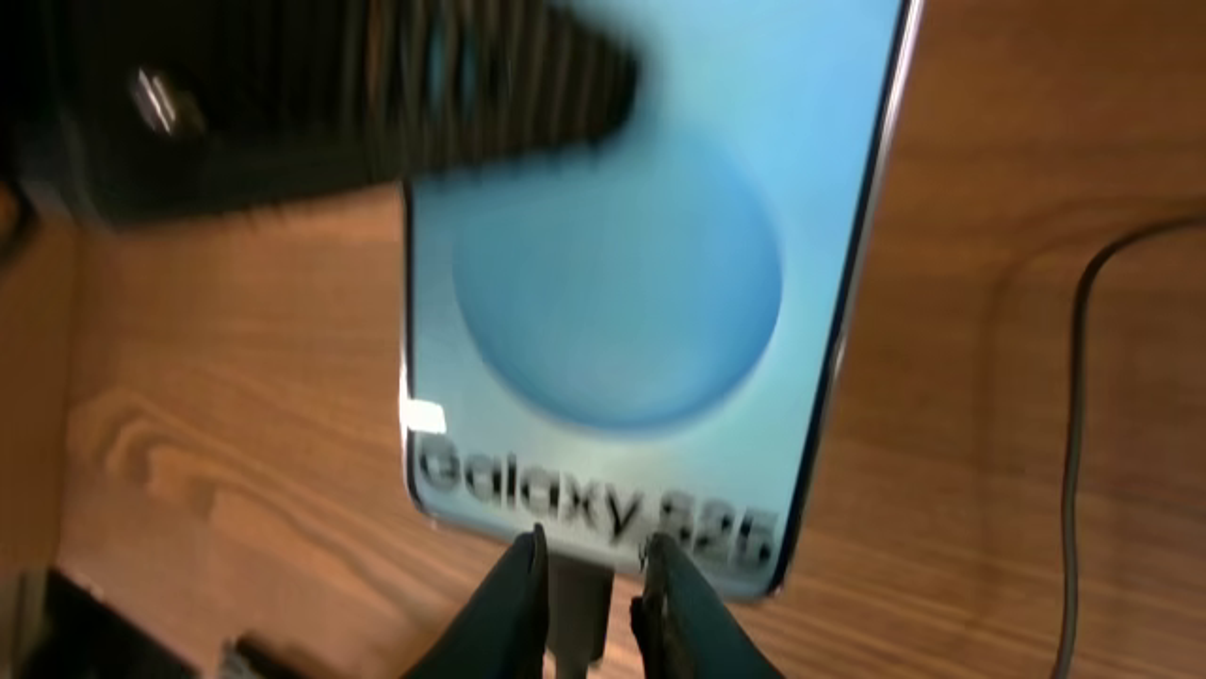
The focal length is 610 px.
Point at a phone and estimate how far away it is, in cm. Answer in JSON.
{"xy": [634, 266], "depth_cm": 9.3}
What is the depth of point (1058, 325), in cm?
24.8
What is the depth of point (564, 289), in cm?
9.7
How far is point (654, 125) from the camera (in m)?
0.09
